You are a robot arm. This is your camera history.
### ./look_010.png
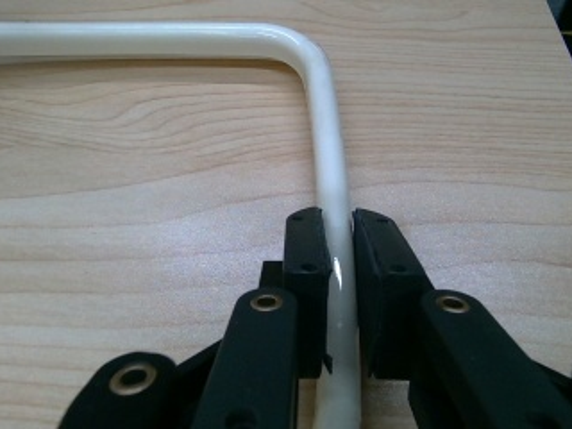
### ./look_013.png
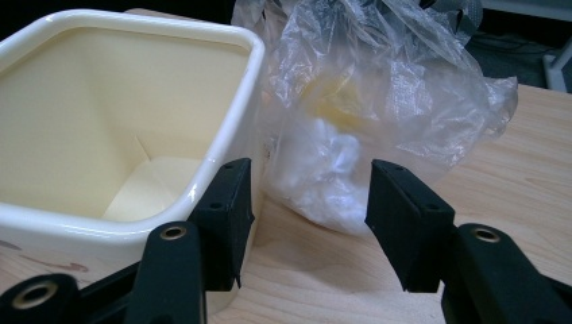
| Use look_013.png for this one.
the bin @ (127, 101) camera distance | 10.2 inches. |
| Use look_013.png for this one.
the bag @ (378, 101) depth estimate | 6.7 inches. |
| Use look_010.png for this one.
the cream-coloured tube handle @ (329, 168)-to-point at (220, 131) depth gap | 1.4 inches. |
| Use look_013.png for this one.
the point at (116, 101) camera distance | 10.1 inches. |
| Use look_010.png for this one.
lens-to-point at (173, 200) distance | 5.1 inches. |
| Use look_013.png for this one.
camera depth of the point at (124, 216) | 10.7 inches. |
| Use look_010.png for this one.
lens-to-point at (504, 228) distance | 4.7 inches. |
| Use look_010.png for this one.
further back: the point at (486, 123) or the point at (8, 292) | The point at (486, 123). |
